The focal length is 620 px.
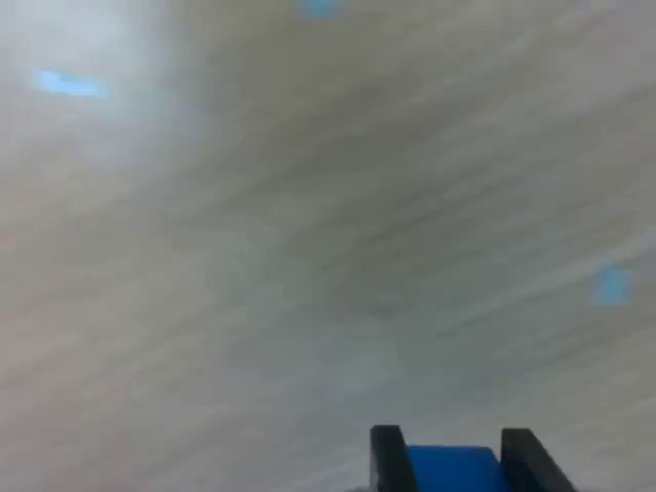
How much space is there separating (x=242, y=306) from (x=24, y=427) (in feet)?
0.356

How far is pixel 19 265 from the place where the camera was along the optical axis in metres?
0.246

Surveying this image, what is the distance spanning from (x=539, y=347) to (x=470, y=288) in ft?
0.122

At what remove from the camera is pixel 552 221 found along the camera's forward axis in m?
0.234

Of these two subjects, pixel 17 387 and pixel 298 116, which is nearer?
pixel 298 116

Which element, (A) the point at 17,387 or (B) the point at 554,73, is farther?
(A) the point at 17,387

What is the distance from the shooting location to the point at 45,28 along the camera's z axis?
0.221 m

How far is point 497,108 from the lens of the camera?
0.224 m

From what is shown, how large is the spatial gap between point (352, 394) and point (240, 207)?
0.089 meters

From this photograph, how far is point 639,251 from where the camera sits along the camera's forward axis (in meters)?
0.237

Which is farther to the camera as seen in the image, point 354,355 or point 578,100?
point 354,355

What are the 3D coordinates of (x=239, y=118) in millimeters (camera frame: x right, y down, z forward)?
(-32, -47, 227)

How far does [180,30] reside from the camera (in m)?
0.219

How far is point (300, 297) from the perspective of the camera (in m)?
0.246

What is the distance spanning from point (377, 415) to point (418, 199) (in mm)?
92

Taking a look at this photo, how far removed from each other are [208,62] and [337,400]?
0.462 feet

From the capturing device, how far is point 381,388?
0.256 meters

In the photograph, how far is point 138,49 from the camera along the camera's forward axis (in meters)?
0.222

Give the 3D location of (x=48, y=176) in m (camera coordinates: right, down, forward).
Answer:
(-0.104, -0.027, 0.236)

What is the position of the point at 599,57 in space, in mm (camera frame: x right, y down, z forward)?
(94, -66, 218)
